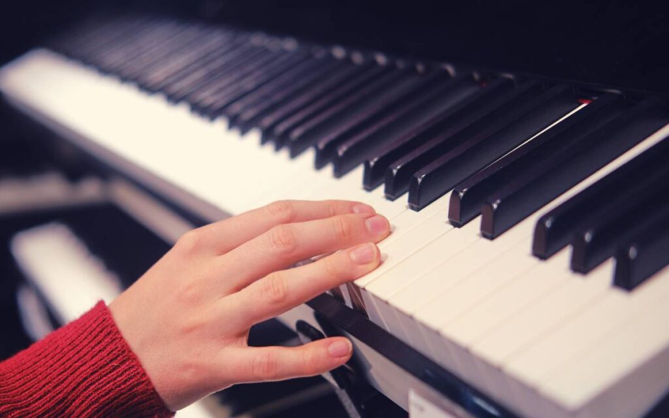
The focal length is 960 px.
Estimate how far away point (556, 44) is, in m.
0.409
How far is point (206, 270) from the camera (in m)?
0.372
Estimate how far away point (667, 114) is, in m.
0.372
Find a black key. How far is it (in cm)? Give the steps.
Location: (527, 157)
Edges: (448, 212), (619, 95)
Size in the image = √((619 − 448)² + (212 − 95)²) = 207 px
Physical size ≈ 7.9 cm
Distance from the camera = focal length × physical size ÷ size in the image = 960 × 7.9 ÷ 207 = 36.6 cm
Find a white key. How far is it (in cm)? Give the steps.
Location: (536, 325)
Edges: (480, 370), (611, 263)
Size in the image = √((611 − 480)² + (370 − 263)²) = 169 px
Physical size ≈ 5.3 cm
Distance from the camera = focal length × physical size ÷ size in the image = 960 × 5.3 ÷ 169 = 30.1 cm
